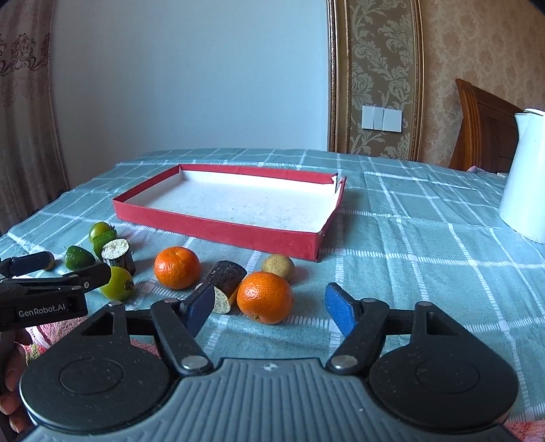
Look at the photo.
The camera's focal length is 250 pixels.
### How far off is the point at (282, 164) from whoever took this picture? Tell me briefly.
Looks like 57.3 centimetres.

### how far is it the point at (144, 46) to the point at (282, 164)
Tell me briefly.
Around 79.9 centimetres, point to point.

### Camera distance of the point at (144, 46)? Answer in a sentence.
It's about 73.4 centimetres away.

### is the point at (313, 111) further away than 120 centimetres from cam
No.

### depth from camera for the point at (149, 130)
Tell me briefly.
Maybe 90.3 centimetres.

